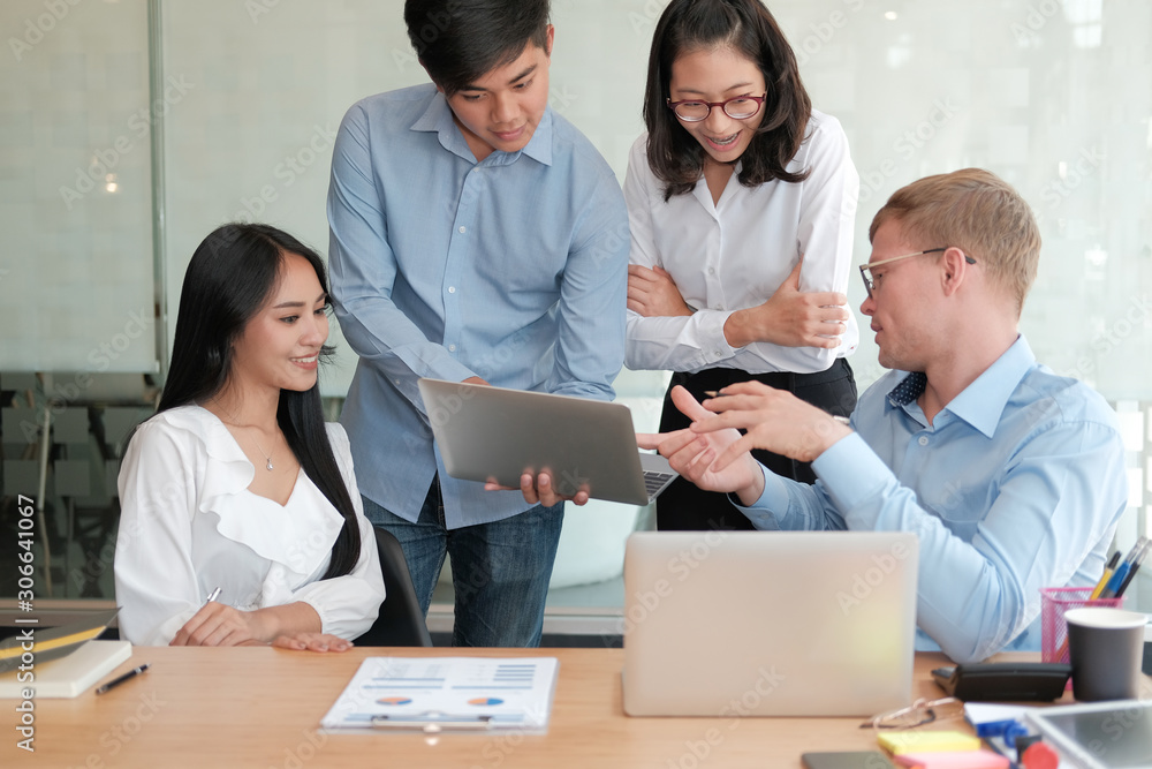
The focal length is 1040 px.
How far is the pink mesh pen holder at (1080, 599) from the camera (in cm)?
135.0
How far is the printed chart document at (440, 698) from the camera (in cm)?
131.4
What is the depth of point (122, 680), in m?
1.401
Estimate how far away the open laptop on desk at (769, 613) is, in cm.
121.6
